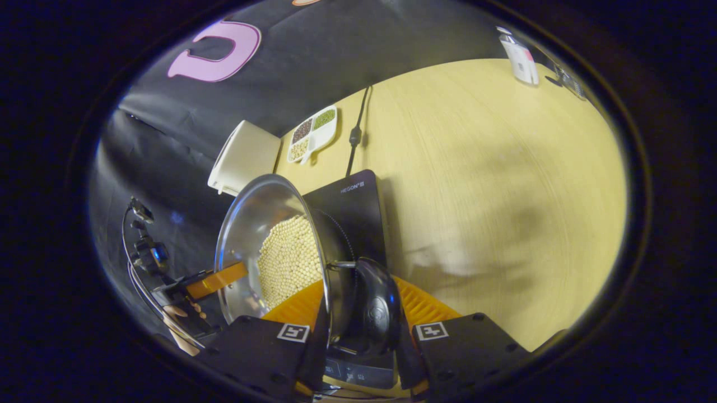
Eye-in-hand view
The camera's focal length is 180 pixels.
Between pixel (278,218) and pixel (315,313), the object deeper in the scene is pixel (278,218).
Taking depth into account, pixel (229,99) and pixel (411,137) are 467 millimeters apart.
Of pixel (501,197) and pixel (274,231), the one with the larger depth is pixel (274,231).
